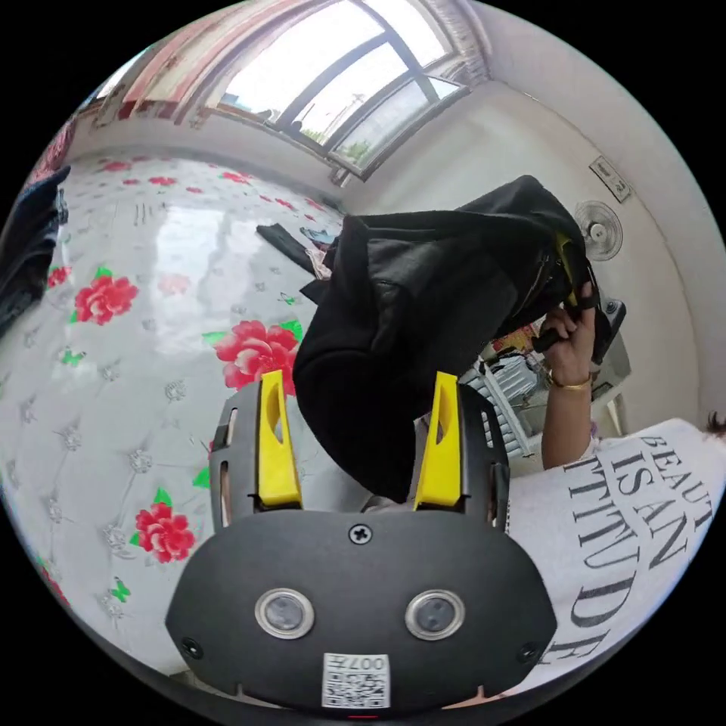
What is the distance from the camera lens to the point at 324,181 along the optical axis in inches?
61.25

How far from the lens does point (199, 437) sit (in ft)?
0.760

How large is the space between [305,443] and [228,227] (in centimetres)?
74.8

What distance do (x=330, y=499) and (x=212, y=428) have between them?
0.684 feet

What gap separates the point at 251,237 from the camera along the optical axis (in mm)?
593

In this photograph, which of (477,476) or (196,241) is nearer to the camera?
(477,476)

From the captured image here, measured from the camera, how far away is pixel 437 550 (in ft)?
0.133

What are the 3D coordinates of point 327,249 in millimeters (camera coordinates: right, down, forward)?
(-151, -482, 782)

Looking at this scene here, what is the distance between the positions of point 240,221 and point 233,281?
430 mm

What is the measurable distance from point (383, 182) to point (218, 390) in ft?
7.762

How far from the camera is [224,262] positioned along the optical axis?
45.2 centimetres

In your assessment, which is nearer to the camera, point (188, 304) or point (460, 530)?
point (460, 530)

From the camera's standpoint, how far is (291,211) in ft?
3.286

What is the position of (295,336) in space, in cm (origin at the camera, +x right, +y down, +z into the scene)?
(-15.6, -7.1, 46.1)

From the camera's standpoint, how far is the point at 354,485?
33.7 cm

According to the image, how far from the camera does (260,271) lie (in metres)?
0.520

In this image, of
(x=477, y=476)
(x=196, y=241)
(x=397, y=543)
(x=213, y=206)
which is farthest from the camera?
(x=213, y=206)

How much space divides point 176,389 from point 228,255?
43.2 cm

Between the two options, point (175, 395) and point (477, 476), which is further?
point (175, 395)

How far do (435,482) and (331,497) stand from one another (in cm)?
29.9

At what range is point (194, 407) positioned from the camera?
24.8 cm

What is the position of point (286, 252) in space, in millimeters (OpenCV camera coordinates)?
(-276, -410, 663)

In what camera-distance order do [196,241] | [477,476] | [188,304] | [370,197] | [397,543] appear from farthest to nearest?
[370,197]
[196,241]
[188,304]
[477,476]
[397,543]
